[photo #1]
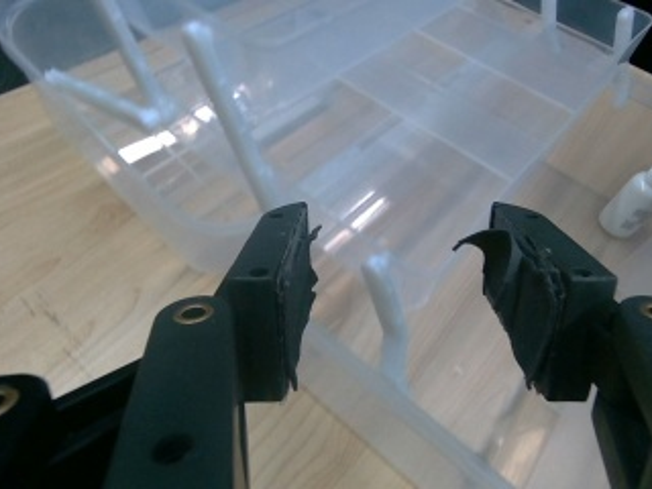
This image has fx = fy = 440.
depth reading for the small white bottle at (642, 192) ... 31.6cm
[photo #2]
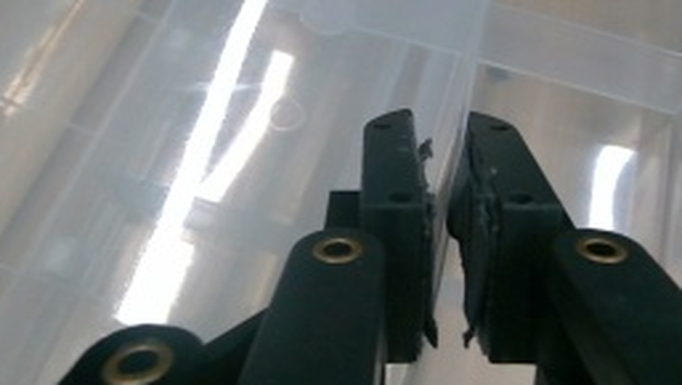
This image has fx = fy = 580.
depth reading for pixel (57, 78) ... 33.6cm
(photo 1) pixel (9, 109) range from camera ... 40.3cm
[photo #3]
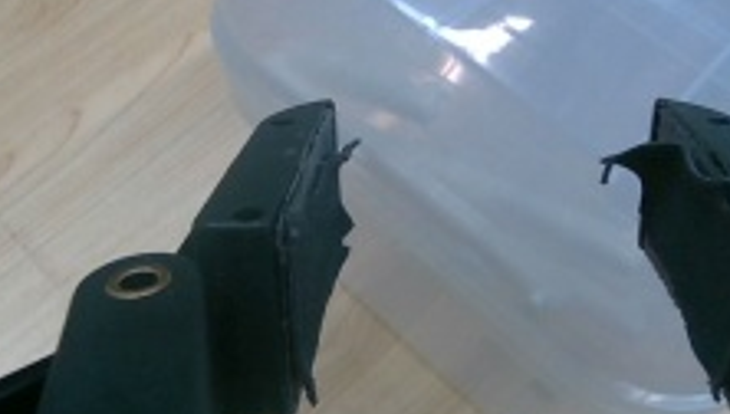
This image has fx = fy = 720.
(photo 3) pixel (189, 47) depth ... 35.9cm
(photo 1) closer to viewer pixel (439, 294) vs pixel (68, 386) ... pixel (68, 386)
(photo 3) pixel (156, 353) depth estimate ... 6.7cm
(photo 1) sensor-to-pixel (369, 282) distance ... 15.7cm
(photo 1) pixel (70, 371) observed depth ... 27.8cm
